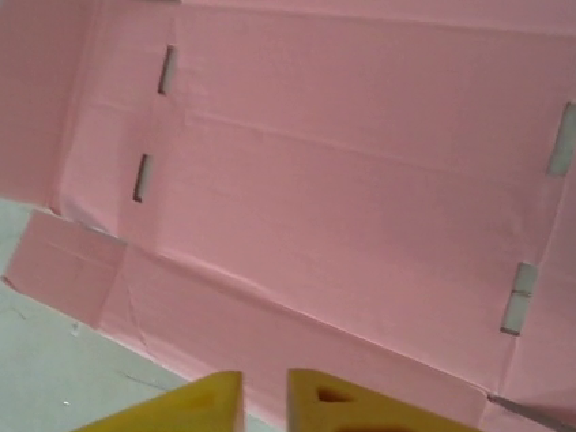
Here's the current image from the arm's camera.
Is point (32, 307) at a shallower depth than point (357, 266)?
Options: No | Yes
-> No
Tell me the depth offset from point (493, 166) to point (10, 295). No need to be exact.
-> 4 in.
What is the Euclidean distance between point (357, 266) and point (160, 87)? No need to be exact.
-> 4 in.
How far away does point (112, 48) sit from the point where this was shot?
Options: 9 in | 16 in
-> 9 in
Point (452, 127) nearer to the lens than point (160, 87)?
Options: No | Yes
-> Yes
